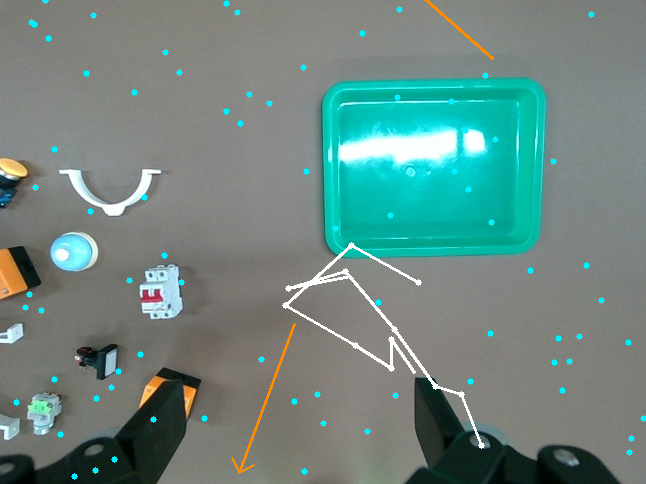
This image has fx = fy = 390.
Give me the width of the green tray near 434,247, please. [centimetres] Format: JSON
{"result_cm": 33.1}
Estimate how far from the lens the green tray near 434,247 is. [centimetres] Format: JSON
{"result_cm": 61.0}
